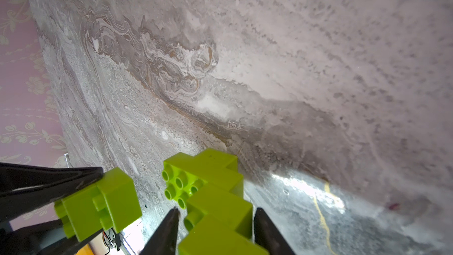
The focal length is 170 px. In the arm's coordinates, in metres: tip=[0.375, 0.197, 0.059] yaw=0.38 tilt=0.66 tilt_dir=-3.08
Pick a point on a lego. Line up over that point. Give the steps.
Lego: at (212, 201)
Spot straight below the gripper: (252, 176)
Gap right in the picture ≈ -0.002 m
Gap up in the picture ≈ 0.009 m, after correcting for the viewing angle (in raw pixels, the point is below the landing spot)
Picture right, in the arm's axes = (cos(yaw), sin(yaw)) = (cos(0.38), sin(0.38)) = (0.929, 0.371)
Picture up, in the arm's axes = (-sin(yaw), cos(yaw)) = (-0.371, 0.929)
Move = gap right * picture right + gap up * picture up = -0.002 * (0.929, 0.371) + 0.009 * (-0.371, 0.929) = (-0.005, 0.008) m
Target = tip + move = (0.375, 0.197) + (-0.005, 0.008) = (0.370, 0.205) m
Length of the move = sqrt((-0.005)^2 + 0.008^2) = 0.009 m
Lined up before the move (within 0.02 m)? 0.009 < 0.02, so yes
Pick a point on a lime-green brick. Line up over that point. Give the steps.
Lime-green brick: at (104, 205)
Spot straight below the gripper: (252, 176)
Gap right in the picture ≈ -0.072 m
Gap up in the picture ≈ -0.009 m
Picture right, in the arm's axes = (cos(yaw), sin(yaw)) = (cos(0.38), sin(0.38)) = (0.929, 0.371)
Picture up, in the arm's axes = (-sin(yaw), cos(yaw)) = (-0.371, 0.929)
Move = gap right * picture right + gap up * picture up = -0.072 * (0.929, 0.371) + (-0.009) * (-0.371, 0.929) = (-0.064, -0.035) m
Target = tip + move = (0.375, 0.197) + (-0.064, -0.035) = (0.311, 0.162) m
Length of the move = sqrt((-0.064)^2 + (-0.035)^2) = 0.073 m
Lined up before the move (within 0.02 m)? 0.073 >= 0.02, so no
